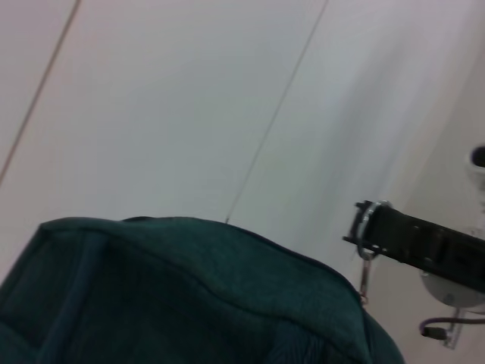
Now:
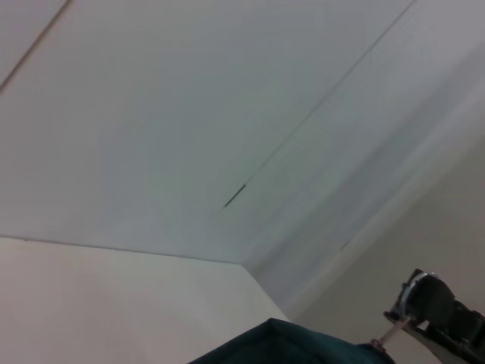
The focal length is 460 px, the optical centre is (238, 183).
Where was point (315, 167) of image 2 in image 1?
[289, 186]
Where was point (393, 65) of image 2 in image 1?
[320, 80]
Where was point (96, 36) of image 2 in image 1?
[62, 120]
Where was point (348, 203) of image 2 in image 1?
[339, 213]
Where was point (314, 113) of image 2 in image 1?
[266, 137]
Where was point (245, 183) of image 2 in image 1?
[230, 214]
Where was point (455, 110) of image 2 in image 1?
[402, 103]
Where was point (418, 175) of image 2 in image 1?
[397, 171]
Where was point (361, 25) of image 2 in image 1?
[275, 56]
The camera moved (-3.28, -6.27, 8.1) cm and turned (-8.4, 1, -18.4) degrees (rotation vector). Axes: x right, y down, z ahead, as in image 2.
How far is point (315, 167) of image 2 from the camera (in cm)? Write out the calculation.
Same point in image 1: (289, 186)
Lens distortion: small
With the camera's turn undone = (289, 186) rotated by (8.4, -1, 18.4) degrees = (289, 134)
Disparity in y = 134 − 167 = -33 px
Pixels from centre = 134 − 183 = -49 px
Depth = (focal length × move down − pixels from centre × move ahead) / disparity = (460 × (-6.27) − (-49) × 8.1) / (-33) = (-2884.2 − (-396.9)) / (-33) = -2487.3 / (-33) = 75.4 cm
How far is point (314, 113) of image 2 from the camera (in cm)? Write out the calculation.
Same point in image 1: (266, 137)
Lens distortion: small
With the camera's turn undone = (266, 137) rotated by (8.4, -1, 18.4) degrees = (283, 79)
Disparity in y = 79 − 113 = -34 px
Pixels from centre = 79 − 183 = -104 px
Depth = (focal length × move down − pixels from centre × move ahead) / disparity = (460 × (-6.27) − (-104) × 8.1) / (-34) = (-2884.2 − (-842.4)) / (-34) = -2041.8 / (-34) = 60.1 cm
